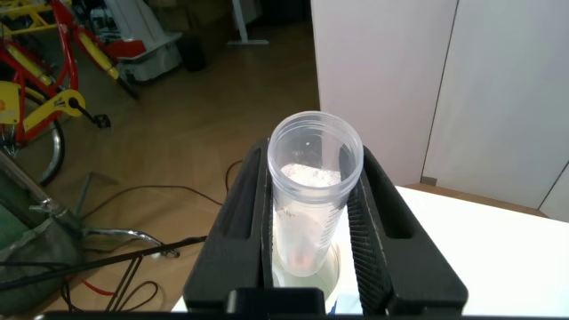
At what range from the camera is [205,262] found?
0.07 m

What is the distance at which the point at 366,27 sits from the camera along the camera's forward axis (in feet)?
2.60

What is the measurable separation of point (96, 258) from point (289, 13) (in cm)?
310.7

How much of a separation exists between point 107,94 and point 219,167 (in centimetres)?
183.0

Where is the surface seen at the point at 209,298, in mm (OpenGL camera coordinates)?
(-15, -30, -63)

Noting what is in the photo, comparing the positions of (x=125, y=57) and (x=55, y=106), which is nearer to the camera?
(x=55, y=106)

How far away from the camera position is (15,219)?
108.5cm

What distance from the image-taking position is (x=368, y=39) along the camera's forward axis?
2.670ft

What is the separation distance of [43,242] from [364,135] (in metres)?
1.26

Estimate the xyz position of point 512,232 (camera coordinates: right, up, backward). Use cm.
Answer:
(20.3, -6.4, -24.8)

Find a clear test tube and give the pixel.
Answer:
(313,192)

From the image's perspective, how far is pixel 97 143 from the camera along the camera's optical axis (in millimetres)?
2069

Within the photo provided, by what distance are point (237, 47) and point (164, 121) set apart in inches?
53.62

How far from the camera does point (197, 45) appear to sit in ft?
9.46

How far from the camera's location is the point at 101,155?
1935 mm

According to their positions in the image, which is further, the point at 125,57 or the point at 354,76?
the point at 125,57

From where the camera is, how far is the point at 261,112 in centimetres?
198.5

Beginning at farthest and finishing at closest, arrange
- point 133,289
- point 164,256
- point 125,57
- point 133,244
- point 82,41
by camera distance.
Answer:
point 125,57, point 82,41, point 133,244, point 164,256, point 133,289
